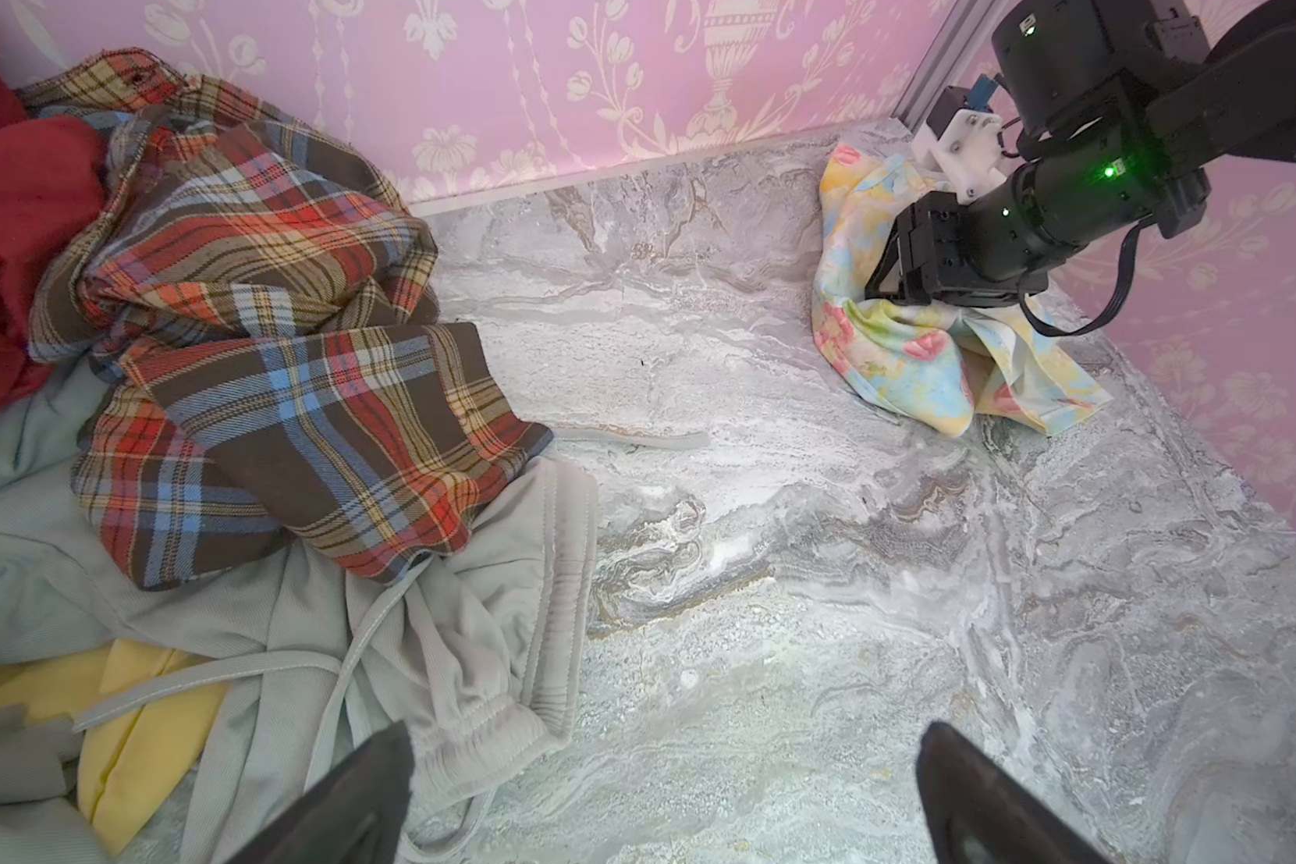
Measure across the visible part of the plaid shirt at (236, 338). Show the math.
True span ≈ 30.1 cm
Edge pixels: (74, 69), (383, 581)
Apparent span = √((383 − 74)² + (581 − 69)²) = 598 px
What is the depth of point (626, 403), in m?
0.394
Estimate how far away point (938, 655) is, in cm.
35.7
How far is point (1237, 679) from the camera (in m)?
0.399
